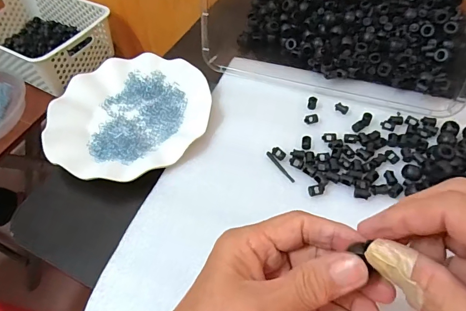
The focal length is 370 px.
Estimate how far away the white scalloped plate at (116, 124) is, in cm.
42.3
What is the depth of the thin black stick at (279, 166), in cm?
37.2
